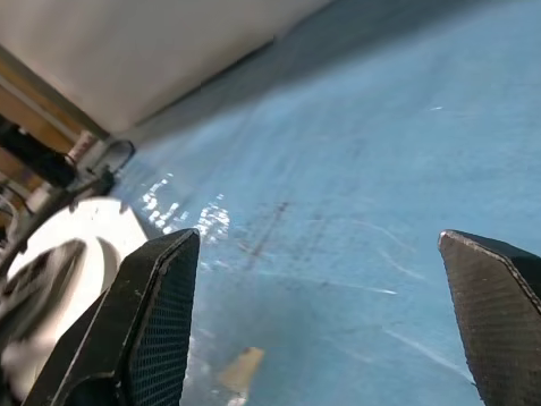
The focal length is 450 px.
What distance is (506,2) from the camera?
29.6cm

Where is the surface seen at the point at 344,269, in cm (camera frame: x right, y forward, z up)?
(4.0, 24.5, -3.6)

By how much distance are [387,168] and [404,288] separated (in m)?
0.093

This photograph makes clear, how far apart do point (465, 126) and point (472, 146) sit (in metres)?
0.020

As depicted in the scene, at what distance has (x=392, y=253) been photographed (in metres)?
0.227

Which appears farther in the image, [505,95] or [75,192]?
[75,192]

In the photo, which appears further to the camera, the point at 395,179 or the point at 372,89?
the point at 372,89

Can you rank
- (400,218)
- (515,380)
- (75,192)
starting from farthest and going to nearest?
1. (75,192)
2. (400,218)
3. (515,380)

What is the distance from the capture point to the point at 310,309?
0.243 metres

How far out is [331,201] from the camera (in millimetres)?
296

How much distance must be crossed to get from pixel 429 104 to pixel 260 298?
6.48 inches

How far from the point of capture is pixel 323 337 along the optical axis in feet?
0.727

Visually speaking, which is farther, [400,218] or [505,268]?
[400,218]

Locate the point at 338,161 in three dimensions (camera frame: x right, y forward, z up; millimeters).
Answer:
(49, 321, 30)

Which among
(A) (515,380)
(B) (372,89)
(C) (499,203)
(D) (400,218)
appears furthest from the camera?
(B) (372,89)

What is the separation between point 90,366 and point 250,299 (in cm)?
23.1

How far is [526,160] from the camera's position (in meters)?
0.203

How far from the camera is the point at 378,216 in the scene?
0.253m

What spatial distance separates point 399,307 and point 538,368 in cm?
13.6

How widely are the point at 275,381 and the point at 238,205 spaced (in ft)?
0.629

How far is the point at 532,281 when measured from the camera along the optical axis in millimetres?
72

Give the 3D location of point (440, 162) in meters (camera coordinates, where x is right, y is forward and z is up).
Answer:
(0.093, 0.244, 0.022)

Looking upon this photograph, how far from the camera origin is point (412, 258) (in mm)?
215
